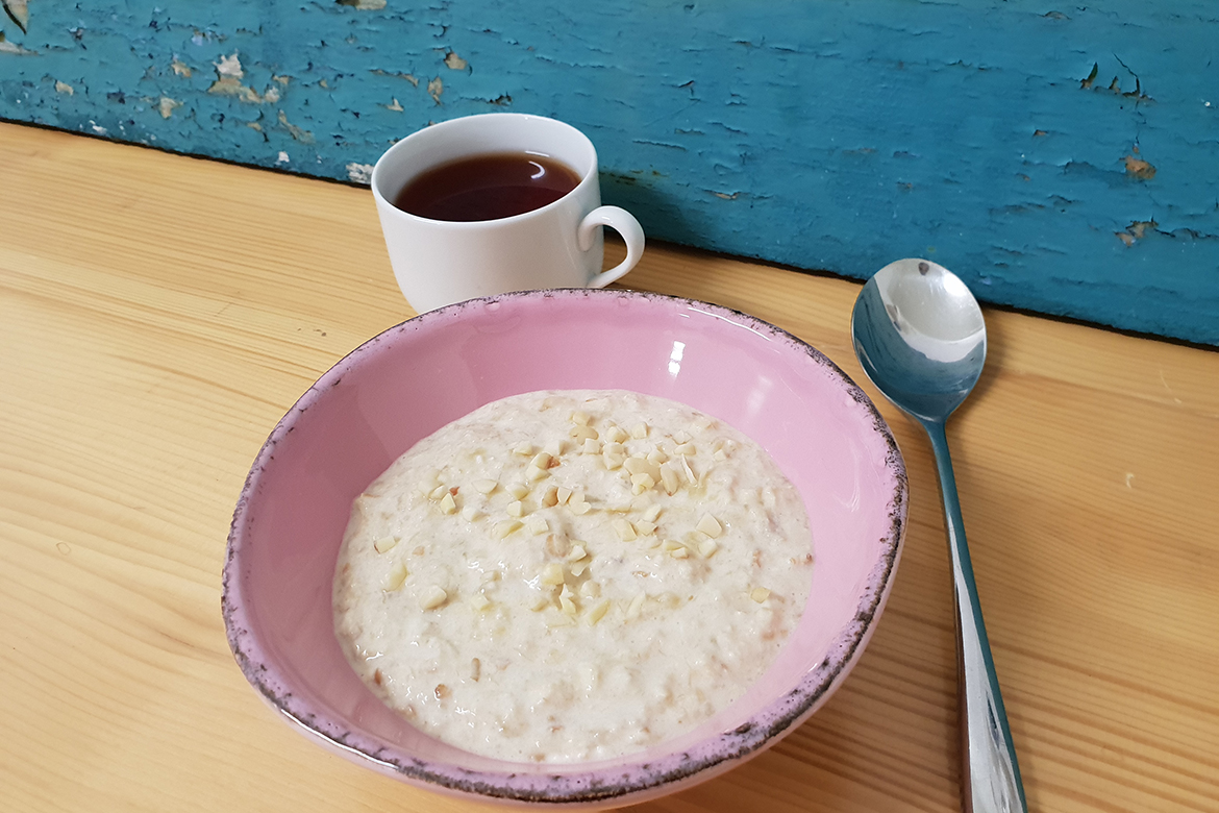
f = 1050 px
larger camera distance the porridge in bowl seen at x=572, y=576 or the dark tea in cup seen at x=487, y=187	dark tea in cup
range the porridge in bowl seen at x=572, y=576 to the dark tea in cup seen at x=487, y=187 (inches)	6.9
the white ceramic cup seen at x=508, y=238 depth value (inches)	14.2
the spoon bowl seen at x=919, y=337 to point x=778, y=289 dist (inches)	2.7
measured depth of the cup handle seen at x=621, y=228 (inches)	14.9
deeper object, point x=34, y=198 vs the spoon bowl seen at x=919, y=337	point x=34, y=198
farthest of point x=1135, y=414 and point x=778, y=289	point x=778, y=289
